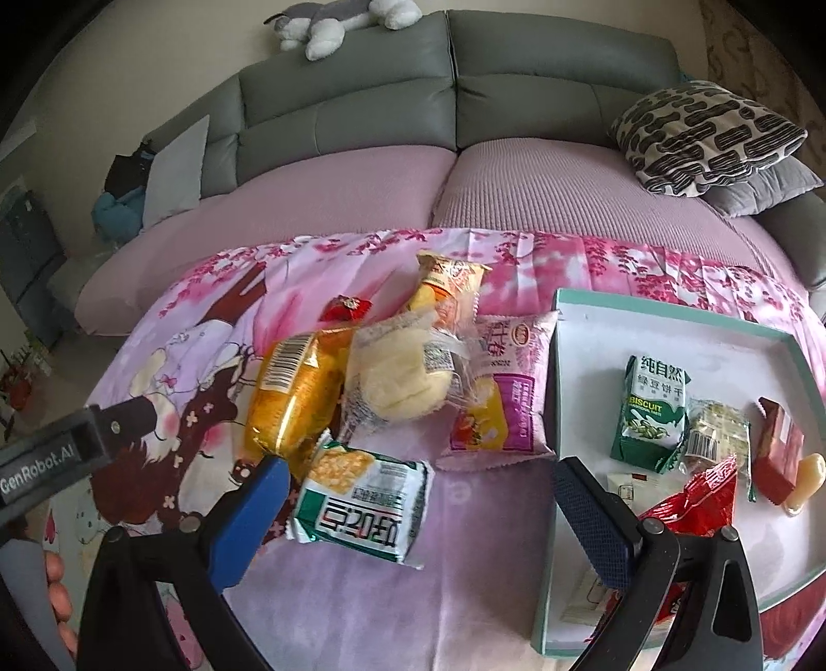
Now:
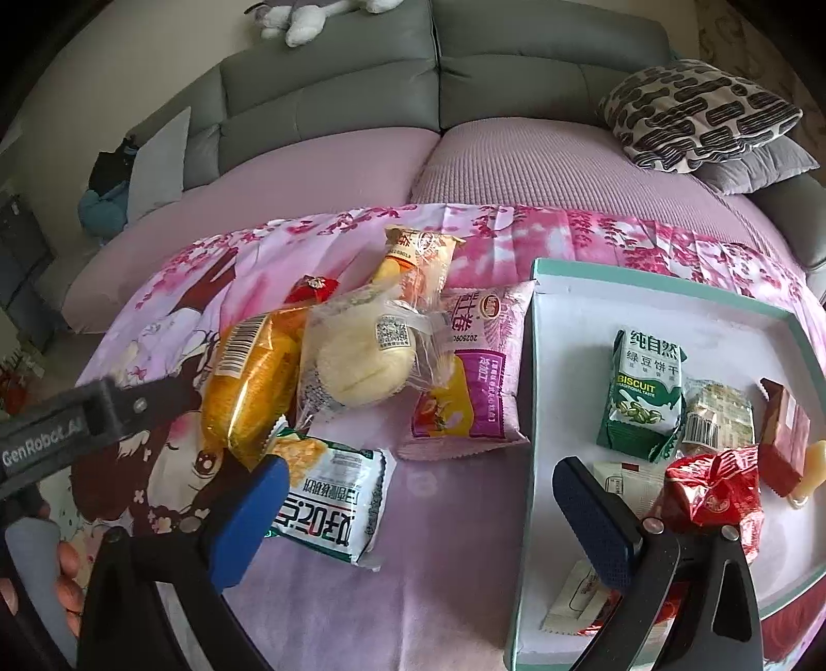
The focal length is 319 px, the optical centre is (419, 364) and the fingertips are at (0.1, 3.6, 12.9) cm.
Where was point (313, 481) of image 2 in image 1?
[361, 490]
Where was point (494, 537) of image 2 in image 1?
[522, 539]
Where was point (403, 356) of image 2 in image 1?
[447, 379]
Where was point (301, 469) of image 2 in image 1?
[349, 478]
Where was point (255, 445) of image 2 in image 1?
[299, 455]
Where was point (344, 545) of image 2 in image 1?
[391, 547]
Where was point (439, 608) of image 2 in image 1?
[472, 603]
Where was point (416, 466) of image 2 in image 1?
[452, 476]
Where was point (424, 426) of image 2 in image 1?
[461, 440]
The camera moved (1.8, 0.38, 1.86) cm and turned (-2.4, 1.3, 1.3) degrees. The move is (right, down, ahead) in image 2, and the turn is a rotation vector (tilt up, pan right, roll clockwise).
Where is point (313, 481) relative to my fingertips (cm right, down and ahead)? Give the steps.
In image 1: (361, 490)
Lens distortion: too large to triangulate
Depth ≈ 13.5 cm
Right of the camera ≈ -4.9 cm
Down from the camera ≈ 5.5 cm
From the fingertips = (right, down, depth) − fingertips = (-4.9, 5.5, 13.5) − (0.1, 3.6, 12.9) = (-5.0, 1.9, 0.6) cm
Between the fingers? no
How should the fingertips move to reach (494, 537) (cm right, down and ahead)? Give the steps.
In image 1: (522, 539)
Lens distortion: too large to triangulate
Depth ≈ 13.0 cm
Right of the camera ≈ 3.5 cm
Down from the camera ≈ 8.1 cm
From the fingertips = (right, down, depth) − fingertips = (3.5, 8.1, 13.0) − (0.1, 3.6, 12.9) = (3.4, 4.5, 0.1) cm
Between the fingers? no
